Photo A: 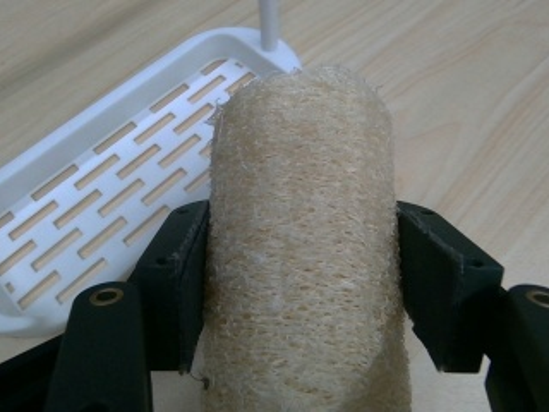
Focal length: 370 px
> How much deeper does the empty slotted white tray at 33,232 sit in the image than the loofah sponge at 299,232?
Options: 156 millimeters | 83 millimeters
83 millimeters
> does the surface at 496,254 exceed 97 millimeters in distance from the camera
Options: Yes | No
Yes
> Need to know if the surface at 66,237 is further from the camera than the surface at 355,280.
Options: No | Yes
Yes
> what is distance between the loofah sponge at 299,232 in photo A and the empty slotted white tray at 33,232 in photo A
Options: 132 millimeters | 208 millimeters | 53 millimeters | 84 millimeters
132 millimeters
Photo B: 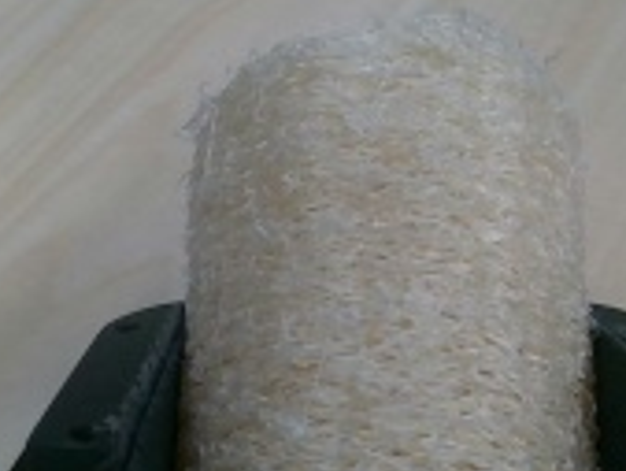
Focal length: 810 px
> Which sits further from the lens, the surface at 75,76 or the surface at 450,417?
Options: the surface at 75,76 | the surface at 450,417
the surface at 75,76
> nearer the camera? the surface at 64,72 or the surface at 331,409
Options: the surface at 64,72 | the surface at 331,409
the surface at 331,409
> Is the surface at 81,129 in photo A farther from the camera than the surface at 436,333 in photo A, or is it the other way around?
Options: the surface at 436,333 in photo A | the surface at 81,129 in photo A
the surface at 81,129 in photo A
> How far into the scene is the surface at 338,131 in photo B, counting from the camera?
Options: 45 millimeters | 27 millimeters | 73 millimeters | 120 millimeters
73 millimeters
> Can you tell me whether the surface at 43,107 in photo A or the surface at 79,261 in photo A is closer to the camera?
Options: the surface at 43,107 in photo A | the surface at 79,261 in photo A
the surface at 79,261 in photo A
